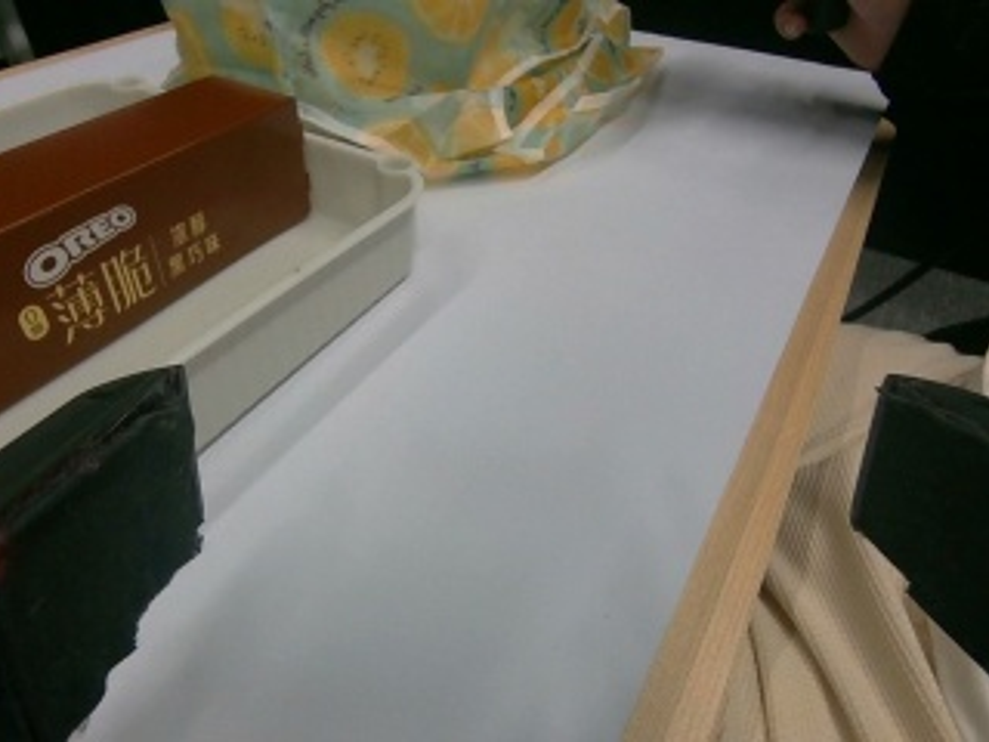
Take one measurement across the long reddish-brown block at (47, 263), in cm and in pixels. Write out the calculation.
True size ≈ 7.2 cm
Opposite edges: (7, 154), (82, 357)
Apparent size = √((82 - 7)² + (357 - 154)²) = 216 px
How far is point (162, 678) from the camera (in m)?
0.16
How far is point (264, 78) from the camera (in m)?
0.33
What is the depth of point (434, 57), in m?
0.34
